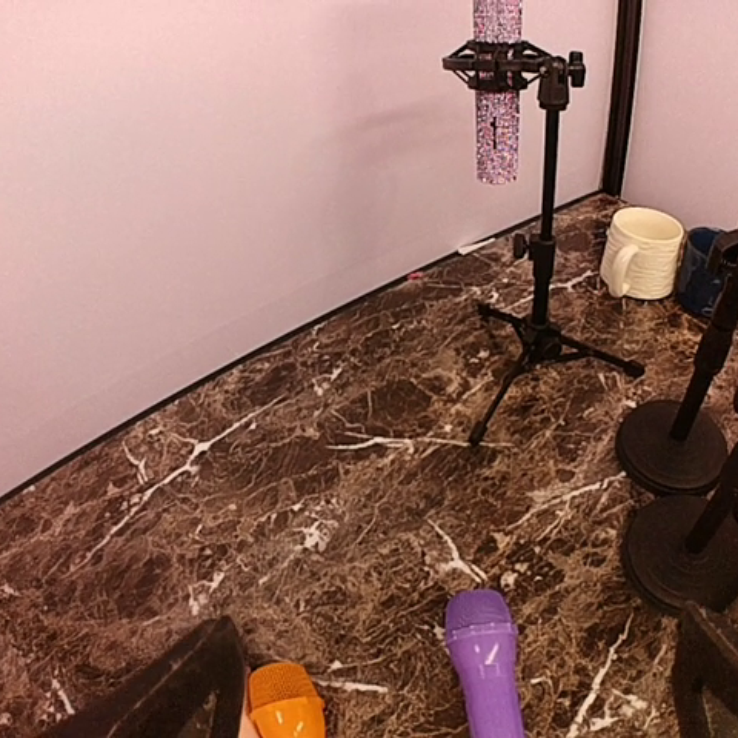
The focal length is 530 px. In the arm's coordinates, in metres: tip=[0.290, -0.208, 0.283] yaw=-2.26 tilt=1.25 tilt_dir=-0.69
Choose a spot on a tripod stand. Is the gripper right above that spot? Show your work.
Tripod stand: at (492, 68)
Going straight down, the gripper lands: below the image
Offset right in the image ≈ 0.038 m
Offset up in the image ≈ 0.410 m
Image right, in the arm's axes = (cos(yaw), sin(yaw)) = (cos(-2.26), sin(-2.26)) = (-0.636, -0.772)
Image up, in the arm's axes = (-sin(yaw), cos(yaw)) = (0.772, -0.636)
Move = offset right × image right + offset up × image up = 0.038 × (-0.636, -0.772) + 0.410 × (0.772, -0.636) = (0.292, -0.290) m
New position = tip + move = (0.290, -0.208) + (0.292, -0.290) = (0.582, -0.498) m
Distance to move = √(0.292² + (-0.290)²) = 0.412 m
Lined up (within 0.02 m)? 0.412 ≥ 0.02, so no
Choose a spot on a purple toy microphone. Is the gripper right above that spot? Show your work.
Purple toy microphone: at (482, 634)
Going straight down, the gripper lands: below the image
Offset right in the image ≈ 0.012 m
Offset up in the image ≈ 0.083 m
Image right, in the arm's axes = (cos(yaw), sin(yaw)) = (cos(-2.26), sin(-2.26)) = (-0.636, -0.772)
Image up, in the arm's axes = (-sin(yaw), cos(yaw)) = (0.772, -0.636)
Move = offset right × image right + offset up × image up = 0.012 × (-0.636, -0.772) + 0.083 × (0.772, -0.636) = (0.056, -0.062) m
New position = tip + move = (0.290, -0.208) + (0.056, -0.062) = (0.346, -0.270) m
Distance to move = √(0.056² + (-0.062)²) = 0.084 m
Lined up (within 0.02 m)? 0.084 ≥ 0.02, so no
